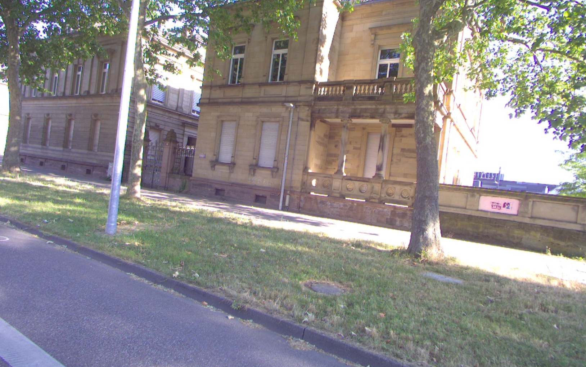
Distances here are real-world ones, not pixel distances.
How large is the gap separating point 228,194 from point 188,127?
12.1 meters

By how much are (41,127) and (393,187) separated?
94.4 feet

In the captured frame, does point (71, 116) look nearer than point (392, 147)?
No

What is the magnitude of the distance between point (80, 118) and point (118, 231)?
22.4 m

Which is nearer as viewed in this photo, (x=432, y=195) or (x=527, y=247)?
(x=432, y=195)

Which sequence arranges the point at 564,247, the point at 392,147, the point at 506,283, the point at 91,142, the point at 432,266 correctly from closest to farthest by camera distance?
1. the point at 506,283
2. the point at 432,266
3. the point at 564,247
4. the point at 392,147
5. the point at 91,142

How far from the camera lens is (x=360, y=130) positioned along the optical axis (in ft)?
53.3

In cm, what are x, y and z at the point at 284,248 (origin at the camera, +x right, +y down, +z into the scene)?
(-16, 127, 715)

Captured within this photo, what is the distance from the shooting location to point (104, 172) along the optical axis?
23.5 meters

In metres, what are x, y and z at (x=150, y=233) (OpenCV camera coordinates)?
(-2.84, 0.96, 7.11)

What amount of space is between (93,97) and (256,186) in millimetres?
15274

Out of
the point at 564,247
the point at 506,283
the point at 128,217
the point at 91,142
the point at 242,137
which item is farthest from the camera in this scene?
the point at 91,142

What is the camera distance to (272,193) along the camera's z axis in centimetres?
1620

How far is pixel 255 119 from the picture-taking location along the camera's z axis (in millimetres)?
17026

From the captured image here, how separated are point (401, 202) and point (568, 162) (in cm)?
982

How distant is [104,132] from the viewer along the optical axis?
23858mm

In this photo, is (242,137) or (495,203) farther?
(242,137)

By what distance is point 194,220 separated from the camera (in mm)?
9760

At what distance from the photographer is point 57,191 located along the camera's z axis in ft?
42.7

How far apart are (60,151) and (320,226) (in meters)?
24.1

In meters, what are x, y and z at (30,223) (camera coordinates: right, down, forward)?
(-5.45, 0.80, 7.41)

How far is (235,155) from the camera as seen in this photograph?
57.6 ft

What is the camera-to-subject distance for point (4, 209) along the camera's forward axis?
343 inches
